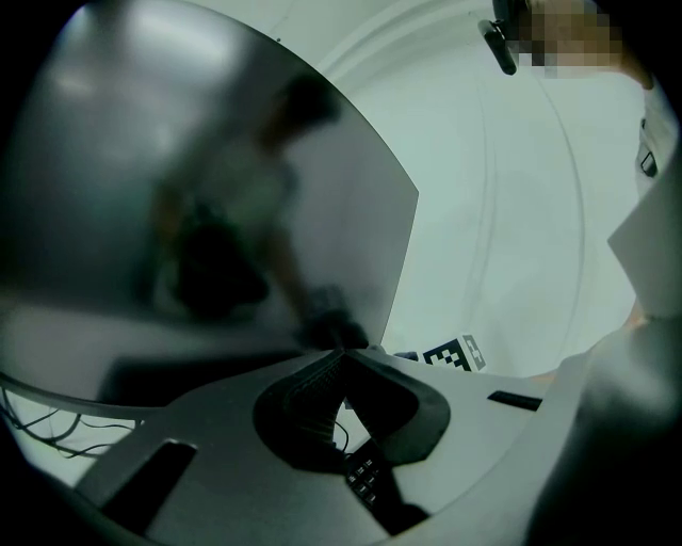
Operator: What is the depth separation between point (289, 197) and point (459, 285), the farther of the two? In centimetres, please. Leave out the unit.
Robot: 29.7
Operator: Range to point (288, 162)? In centimetres, please. Leave out the unit.
Robot: 11.2
Operator: Between point (459, 285) and point (485, 223), how far is it? In centimetres, please. Leave out the unit.
Robot: 21.0
